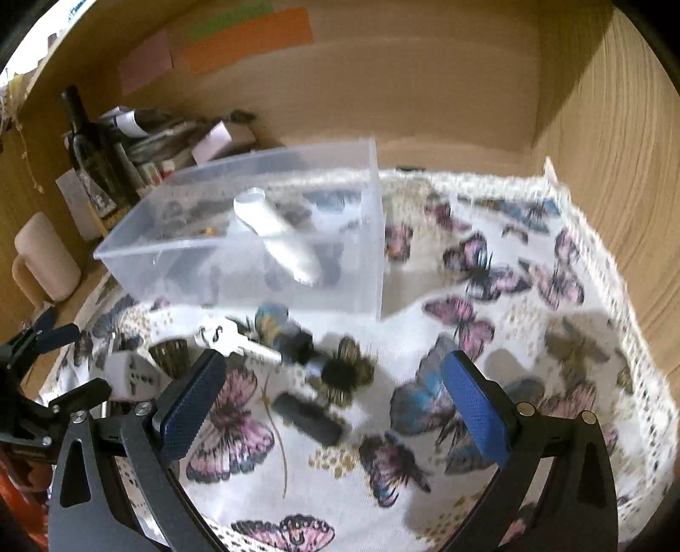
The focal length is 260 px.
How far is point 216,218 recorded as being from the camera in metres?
0.311

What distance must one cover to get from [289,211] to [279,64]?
0.225 metres

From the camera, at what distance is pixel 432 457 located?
11.2cm

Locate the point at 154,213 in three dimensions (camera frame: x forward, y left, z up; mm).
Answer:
(249, 211, 81)

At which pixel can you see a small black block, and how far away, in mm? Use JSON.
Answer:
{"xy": [310, 418], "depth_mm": 137}

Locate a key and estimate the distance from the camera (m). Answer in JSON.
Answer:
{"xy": [234, 340], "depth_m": 0.180}

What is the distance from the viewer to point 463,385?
0.087m

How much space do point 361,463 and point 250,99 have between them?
44.5 cm

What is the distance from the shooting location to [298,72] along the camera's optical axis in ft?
0.904

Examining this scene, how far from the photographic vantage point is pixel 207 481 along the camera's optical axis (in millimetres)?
110

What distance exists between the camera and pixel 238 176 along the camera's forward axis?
0.287m

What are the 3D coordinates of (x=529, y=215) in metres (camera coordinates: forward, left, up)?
(0.235, -0.227, 0.076)

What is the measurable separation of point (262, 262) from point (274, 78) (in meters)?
0.311

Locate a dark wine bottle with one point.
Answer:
[94, 157]

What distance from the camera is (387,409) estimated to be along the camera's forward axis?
0.137 m

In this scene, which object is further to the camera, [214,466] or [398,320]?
[398,320]

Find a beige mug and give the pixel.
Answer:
(43, 259)

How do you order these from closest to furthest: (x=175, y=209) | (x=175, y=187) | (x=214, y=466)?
1. (x=214, y=466)
2. (x=175, y=187)
3. (x=175, y=209)

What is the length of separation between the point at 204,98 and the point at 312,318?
39.7cm

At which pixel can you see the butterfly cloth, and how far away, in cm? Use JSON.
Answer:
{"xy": [489, 272], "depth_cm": 19.4}

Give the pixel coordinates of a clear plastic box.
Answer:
(140, 251)

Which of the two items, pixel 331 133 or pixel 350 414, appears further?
pixel 331 133

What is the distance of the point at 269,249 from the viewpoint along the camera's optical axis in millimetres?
146
